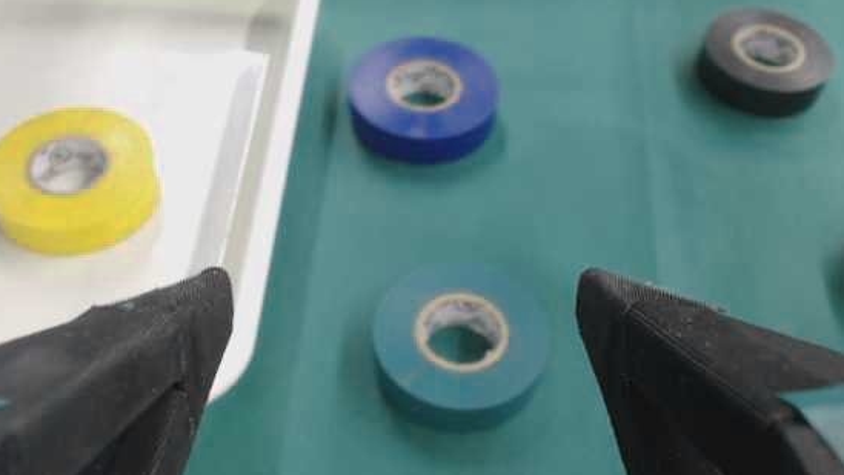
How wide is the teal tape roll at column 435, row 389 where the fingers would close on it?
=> 69 millimeters
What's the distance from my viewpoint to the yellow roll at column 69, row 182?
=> 433 millimeters
